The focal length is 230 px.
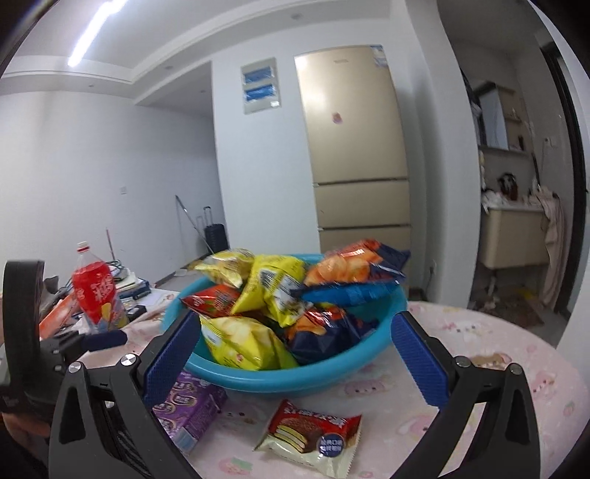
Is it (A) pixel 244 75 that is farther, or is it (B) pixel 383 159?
(A) pixel 244 75

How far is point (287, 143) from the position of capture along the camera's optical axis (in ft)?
5.53

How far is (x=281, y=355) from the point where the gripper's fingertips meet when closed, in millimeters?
126

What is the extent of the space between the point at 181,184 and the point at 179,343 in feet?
11.33

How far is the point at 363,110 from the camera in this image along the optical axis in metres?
1.01

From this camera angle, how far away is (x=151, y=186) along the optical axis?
2446 millimetres

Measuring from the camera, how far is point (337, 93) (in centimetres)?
101.6

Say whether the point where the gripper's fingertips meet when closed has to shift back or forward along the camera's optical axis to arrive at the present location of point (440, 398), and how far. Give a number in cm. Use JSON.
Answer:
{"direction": "back", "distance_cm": 7.6}

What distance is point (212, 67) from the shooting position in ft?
5.28

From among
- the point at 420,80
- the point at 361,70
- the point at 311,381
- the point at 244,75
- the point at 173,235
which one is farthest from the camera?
the point at 173,235

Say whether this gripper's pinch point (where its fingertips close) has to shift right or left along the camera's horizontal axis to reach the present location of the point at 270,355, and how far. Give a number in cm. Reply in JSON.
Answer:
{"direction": "left", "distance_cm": 2.5}

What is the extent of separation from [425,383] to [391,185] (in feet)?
3.89

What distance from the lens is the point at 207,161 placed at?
3482mm

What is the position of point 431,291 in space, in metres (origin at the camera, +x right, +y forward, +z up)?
(1.019, 1.440, -0.339)

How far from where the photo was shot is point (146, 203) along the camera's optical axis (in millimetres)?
2388

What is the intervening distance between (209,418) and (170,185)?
3222 mm

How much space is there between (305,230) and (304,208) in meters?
0.19

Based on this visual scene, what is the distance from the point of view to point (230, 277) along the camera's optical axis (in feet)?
1.13

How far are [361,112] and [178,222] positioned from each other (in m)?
2.84

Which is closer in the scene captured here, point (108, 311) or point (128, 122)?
point (108, 311)

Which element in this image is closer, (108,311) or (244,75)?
(108,311)

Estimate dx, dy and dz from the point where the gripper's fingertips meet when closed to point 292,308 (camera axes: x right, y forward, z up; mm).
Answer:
(-2, 161, -46)

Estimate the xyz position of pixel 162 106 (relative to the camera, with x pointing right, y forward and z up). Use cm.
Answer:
(-188.2, 239.1, 200.1)

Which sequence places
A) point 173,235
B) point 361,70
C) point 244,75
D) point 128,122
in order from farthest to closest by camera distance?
point 173,235 > point 128,122 > point 244,75 > point 361,70

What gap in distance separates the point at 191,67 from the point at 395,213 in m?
2.44

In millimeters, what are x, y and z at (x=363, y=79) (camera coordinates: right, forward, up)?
(376, 948, 909)

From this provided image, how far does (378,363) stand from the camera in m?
0.28
